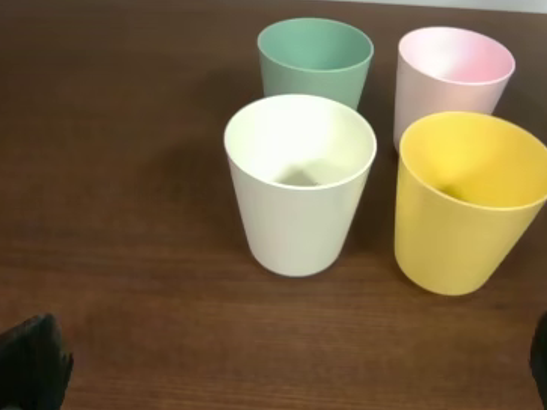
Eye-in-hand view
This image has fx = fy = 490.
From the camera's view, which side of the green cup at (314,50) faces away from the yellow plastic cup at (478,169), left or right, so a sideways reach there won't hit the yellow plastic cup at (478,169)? left
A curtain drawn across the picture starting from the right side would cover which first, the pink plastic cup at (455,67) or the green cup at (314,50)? the pink plastic cup
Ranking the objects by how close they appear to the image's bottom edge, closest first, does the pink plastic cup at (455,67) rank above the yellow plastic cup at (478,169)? no
